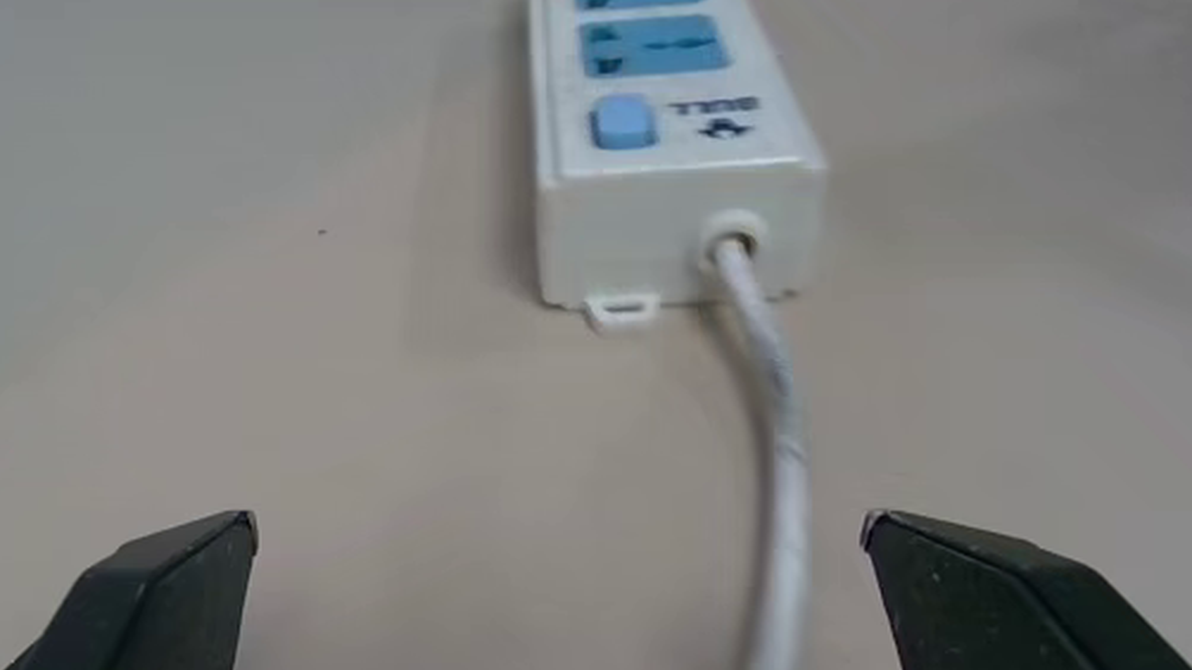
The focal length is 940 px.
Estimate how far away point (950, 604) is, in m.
0.087
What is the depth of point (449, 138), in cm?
26.8
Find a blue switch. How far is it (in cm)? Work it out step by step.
Location: (618, 129)
Endpoints: (590, 123), (654, 123)
Apparent size = 654 − 590 = 64 px
True size ≈ 1.2 cm
Distance = focal length × true size / apparent size = 940 × 1.2 / 64 = 17.6 cm
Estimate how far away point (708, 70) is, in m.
0.201
